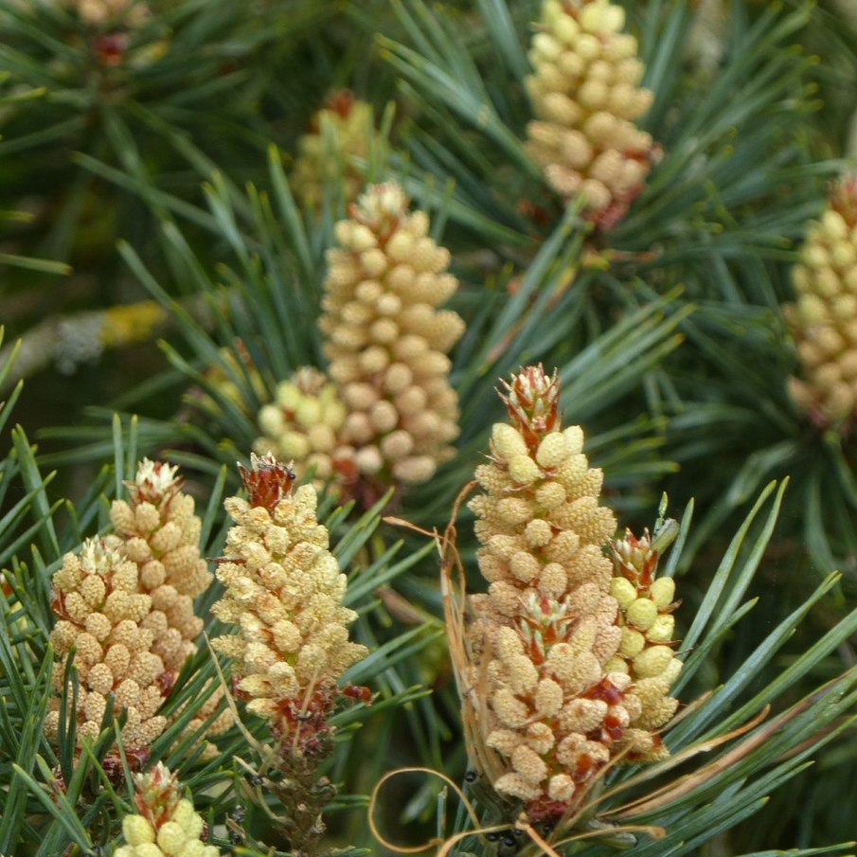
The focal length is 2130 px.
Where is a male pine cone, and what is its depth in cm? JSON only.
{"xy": [550, 611], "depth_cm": 26.9}
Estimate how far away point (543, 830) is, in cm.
27.5
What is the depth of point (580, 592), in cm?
27.5
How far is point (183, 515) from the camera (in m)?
0.304
